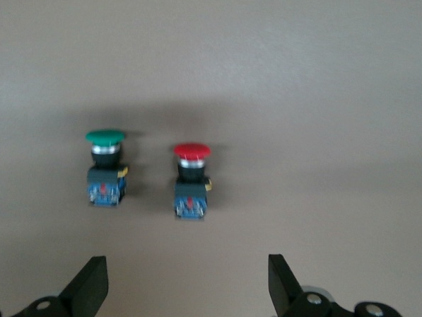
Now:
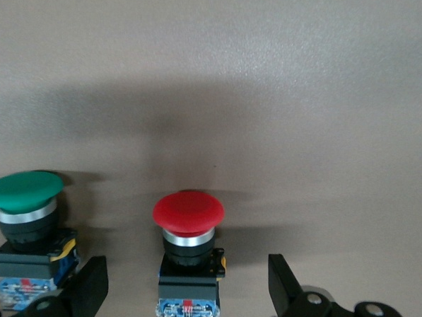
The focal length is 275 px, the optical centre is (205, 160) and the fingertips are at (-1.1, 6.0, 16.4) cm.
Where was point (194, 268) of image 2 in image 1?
[193, 180]
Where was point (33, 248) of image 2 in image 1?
[108, 169]
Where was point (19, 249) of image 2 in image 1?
[100, 169]
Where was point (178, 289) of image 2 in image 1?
[184, 189]
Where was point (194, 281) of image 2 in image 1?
[193, 185]
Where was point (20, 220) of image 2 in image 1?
[103, 152]
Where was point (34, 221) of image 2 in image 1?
[110, 153]
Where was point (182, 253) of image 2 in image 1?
[188, 172]
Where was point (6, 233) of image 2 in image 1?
[95, 158]
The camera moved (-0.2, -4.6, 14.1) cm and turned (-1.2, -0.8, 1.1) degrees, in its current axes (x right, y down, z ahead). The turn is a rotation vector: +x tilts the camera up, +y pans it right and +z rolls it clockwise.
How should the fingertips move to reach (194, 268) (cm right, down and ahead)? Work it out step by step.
Match in image 1: (193, 180)
Lens distortion: small
With the camera's turn undone = (193, 180) rotated by (1.2, 0.8, -1.1) degrees = (197, 174)
Disparity in y = 174 - 268 = -94 px
Pixels from centre = 174 - 160 = 14 px
Depth = (focal length * move down - pixels from centre * move ahead) / disparity = (275 * (-4.6) - 14 * 14.1) / (-94) = (-1265 - 197.4) / (-94) = -1462.4 / (-94) = 15.6 cm
Right of the camera = (x - centre x) * depth / focal length = (194 - 205) * 15.6 / 275 = -0.6 cm
Down from the camera = (y - centre y) * depth / focal length = (268 - 160) * 15.6 / 275 = 6.1 cm
From the fingertips = (right, down, depth) - fingertips = (-0.6, 6.1, 15.6) - (-1.1, 6.0, 16.4) = (0.5, 0.1, -0.8) cm
Between the fingers? yes
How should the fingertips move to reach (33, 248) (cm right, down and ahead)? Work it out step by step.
Match in image 1: (108, 169)
Lens distortion: small
With the camera's turn undone = (108, 169) rotated by (1.2, 0.8, -1.1) degrees = (112, 165)
Disparity in y = 165 - 248 = -83 px
Pixels from centre = 165 - 160 = 5 px
Depth = (focal length * move down - pixels from centre * move ahead) / disparity = (275 * (-4.6) - 5 * 14.1) / (-83) = (-1265 - 70.5) / (-83) = -1335.5 / (-83) = 16.1 cm
Right of the camera: about -10.3 cm
Down from the camera: about 5.2 cm
From the fingertips = (right, down, depth) - fingertips = (-10.3, 5.2, 16.1) - (-1.1, 6.0, 16.4) = (-9.2, -0.8, -0.3) cm
Between the fingers? no
